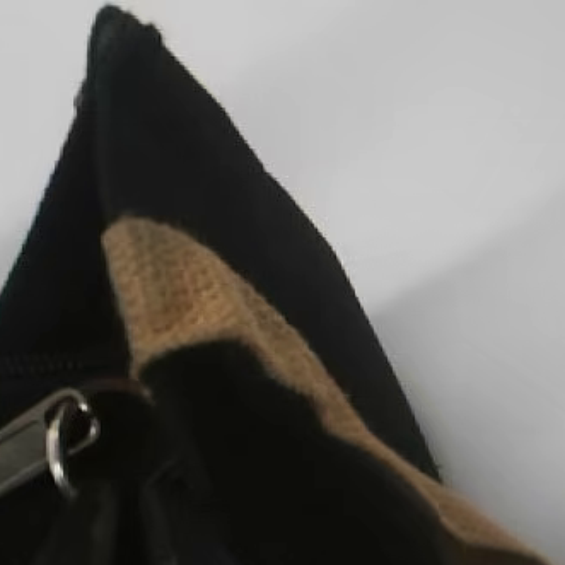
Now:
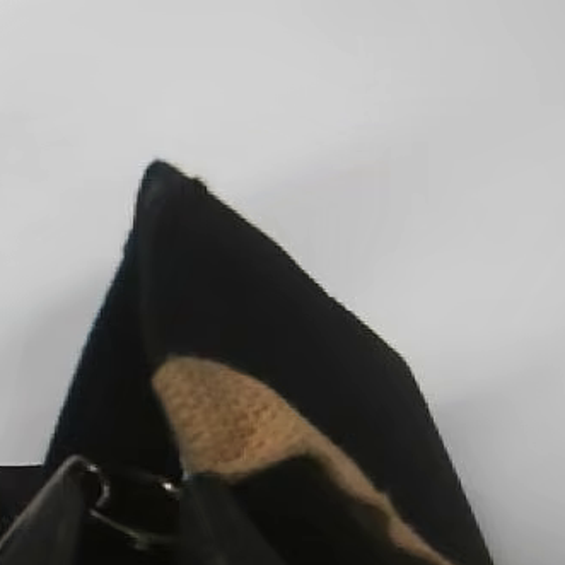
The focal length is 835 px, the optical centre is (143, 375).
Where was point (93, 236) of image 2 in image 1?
[34, 169]
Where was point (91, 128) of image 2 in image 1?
[27, 62]
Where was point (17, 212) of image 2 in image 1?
out of view
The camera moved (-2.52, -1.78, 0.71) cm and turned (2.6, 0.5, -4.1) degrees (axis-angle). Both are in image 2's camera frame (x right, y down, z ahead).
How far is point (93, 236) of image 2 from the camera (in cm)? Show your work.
In image 1: (34, 169)
Lens distortion: small
Corrected for the turn = (34, 169) rotated by (-2.6, -0.5, 4.1) degrees = (41, 201)
Parallax in x = 41 − 93 = -52 px
Pixels from centre = 41 − 143 = -102 px
Depth = (focal length × move right − pixels from centre × move ahead) / parallax = (835 × (-2.52) − (-102) × 0.71) / (-52) = (-2104.2 − (-72.42)) / (-52) = -2031.78 / (-52) = 39.1 cm
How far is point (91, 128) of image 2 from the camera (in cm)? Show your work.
In image 1: (27, 62)
Lens distortion: small
Corrected for the turn = (27, 62) rotated by (-2.6, -0.5, 4.1) degrees = (42, 97)
Parallax in x = 42 − 91 = -49 px
Pixels from centre = 42 − 143 = -101 px
Depth = (focal length × move right − pixels from centre × move ahead) / parallax = (835 × (-2.52) − (-101) × 0.71) / (-49) = (-2104.2 − (-71.71)) / (-49) = -2032.49 / (-49) = 41.5 cm
